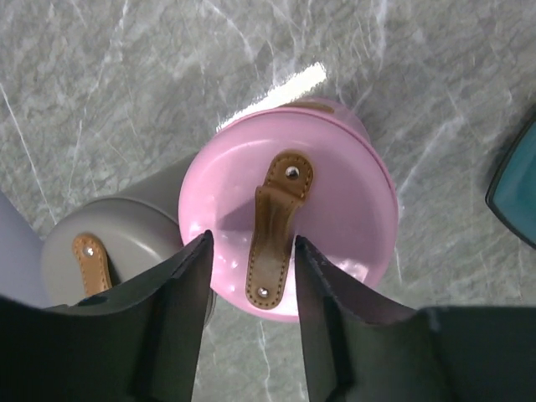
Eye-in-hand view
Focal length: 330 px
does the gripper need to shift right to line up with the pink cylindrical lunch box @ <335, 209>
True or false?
True.
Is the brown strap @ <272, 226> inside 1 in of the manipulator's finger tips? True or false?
True.
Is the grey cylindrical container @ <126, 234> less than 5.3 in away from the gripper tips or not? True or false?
True.
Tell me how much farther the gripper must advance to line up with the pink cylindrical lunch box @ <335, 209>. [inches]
0.3
